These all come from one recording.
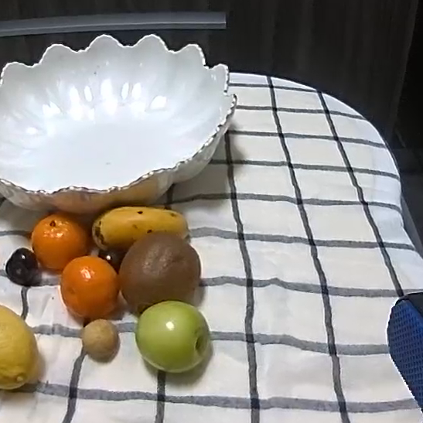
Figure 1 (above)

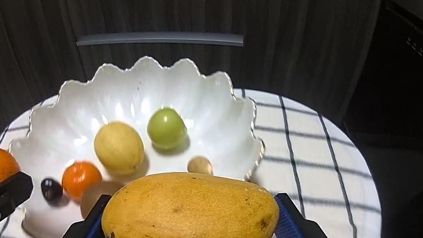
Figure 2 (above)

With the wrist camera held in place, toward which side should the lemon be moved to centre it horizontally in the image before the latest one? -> right
